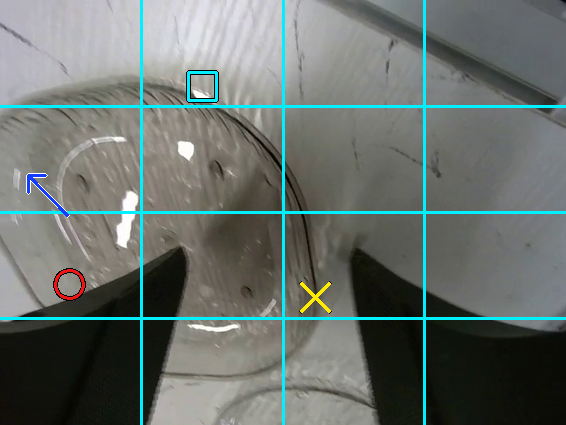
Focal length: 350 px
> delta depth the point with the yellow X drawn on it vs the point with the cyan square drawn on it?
3.6 centimeters
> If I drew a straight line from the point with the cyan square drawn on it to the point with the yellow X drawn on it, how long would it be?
10.4 centimeters
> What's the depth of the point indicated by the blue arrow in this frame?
16.0 centimeters
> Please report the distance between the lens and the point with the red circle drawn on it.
18.9 centimeters
